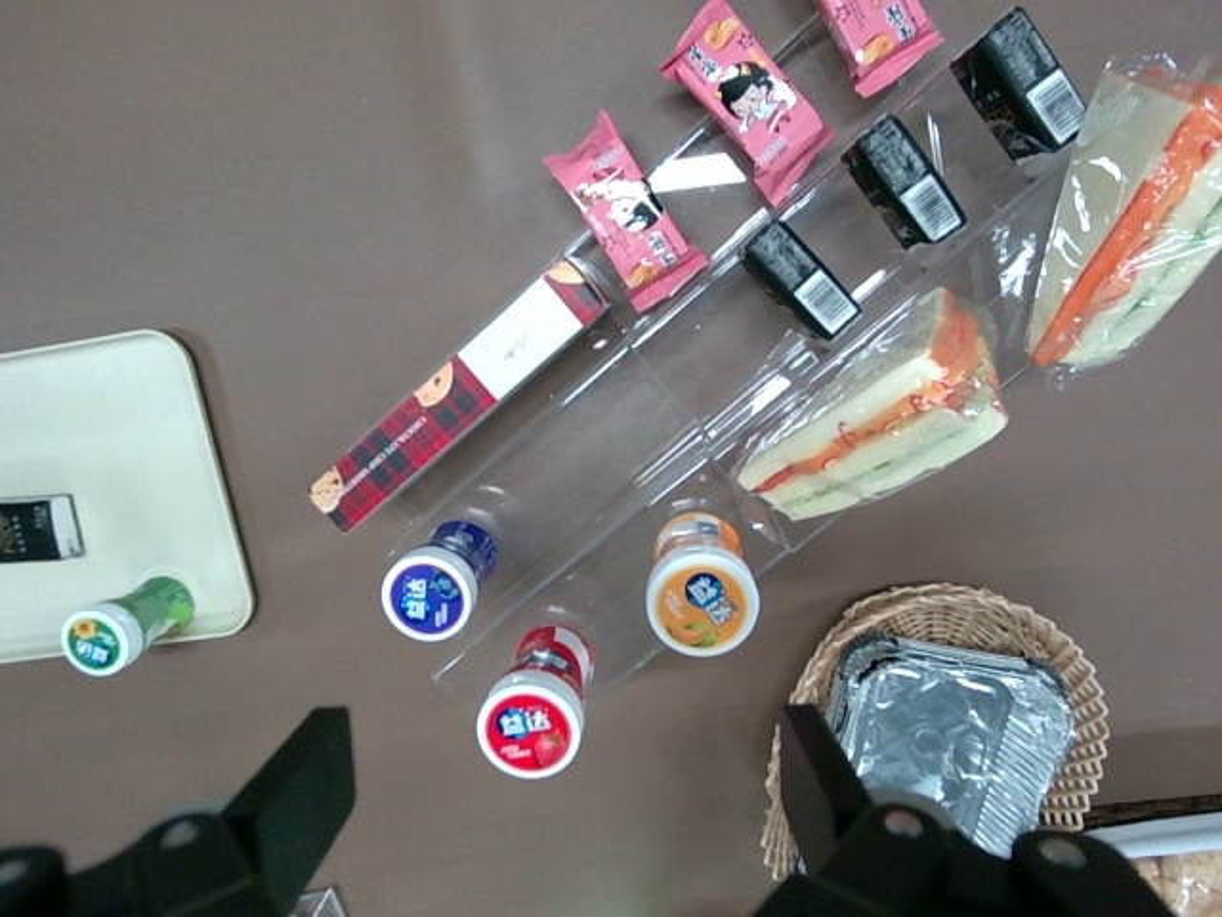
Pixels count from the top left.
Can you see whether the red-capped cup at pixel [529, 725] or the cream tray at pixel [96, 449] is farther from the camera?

cream tray

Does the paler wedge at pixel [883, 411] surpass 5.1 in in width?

nope

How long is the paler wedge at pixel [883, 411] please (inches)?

5.4

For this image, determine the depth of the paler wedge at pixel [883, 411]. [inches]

13.3

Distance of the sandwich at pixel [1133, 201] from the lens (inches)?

12.8

